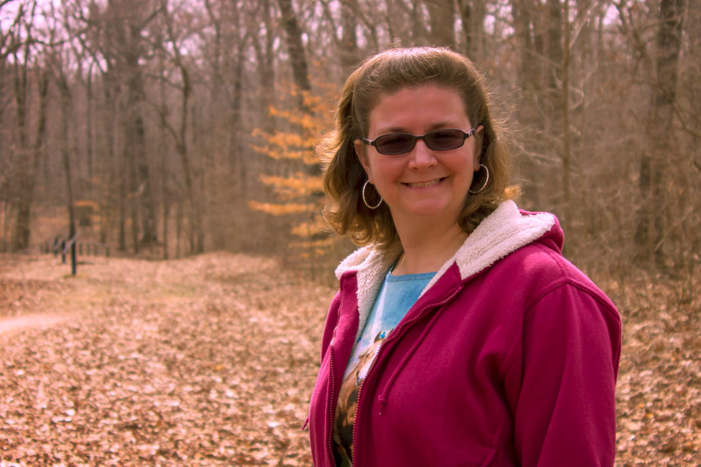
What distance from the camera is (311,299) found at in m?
15.6

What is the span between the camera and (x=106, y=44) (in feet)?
109

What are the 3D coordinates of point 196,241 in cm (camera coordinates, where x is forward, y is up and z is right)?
(3175, -31, -604)

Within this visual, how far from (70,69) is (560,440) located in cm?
4420

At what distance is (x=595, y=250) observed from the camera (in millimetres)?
10555

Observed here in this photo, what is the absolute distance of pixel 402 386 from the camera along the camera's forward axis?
1.60m

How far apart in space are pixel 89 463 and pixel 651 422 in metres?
4.42

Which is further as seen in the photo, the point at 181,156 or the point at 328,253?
the point at 181,156

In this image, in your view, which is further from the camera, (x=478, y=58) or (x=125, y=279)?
(x=125, y=279)

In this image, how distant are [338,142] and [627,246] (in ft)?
30.3

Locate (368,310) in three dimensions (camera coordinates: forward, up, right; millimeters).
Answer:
(1986, -194, 46)

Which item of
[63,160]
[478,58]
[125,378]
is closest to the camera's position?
[125,378]

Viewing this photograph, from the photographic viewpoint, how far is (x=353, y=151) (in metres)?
2.22

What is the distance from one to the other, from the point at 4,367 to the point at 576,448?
820 centimetres

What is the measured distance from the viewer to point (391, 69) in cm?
182

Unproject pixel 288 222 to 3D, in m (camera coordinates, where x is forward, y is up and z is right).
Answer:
(23.36, 0.35, -1.81)

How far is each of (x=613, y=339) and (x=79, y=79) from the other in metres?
44.4

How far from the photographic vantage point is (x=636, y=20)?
10442 mm

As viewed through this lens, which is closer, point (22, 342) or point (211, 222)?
point (22, 342)

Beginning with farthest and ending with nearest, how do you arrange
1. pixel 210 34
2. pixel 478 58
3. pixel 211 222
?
pixel 210 34 → pixel 211 222 → pixel 478 58

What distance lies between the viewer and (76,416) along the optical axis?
7.08 metres

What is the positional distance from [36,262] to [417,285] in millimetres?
23102

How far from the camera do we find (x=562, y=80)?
34.2 feet
